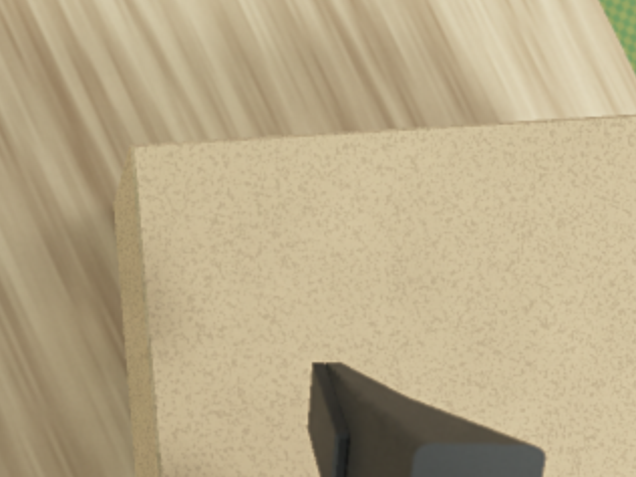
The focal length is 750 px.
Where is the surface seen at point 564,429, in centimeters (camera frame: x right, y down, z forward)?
(5.2, 4.1, 17.2)

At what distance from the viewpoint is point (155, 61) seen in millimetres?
249

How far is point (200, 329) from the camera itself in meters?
0.15

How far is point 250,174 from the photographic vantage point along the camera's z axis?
0.512 feet

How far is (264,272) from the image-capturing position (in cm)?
15.5

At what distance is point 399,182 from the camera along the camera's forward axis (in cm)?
16.6

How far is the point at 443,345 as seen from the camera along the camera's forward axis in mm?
166

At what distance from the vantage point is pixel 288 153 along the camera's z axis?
15.9 cm

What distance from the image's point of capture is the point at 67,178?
9.31 inches

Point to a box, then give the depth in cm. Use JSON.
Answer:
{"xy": [540, 331], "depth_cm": 17.3}
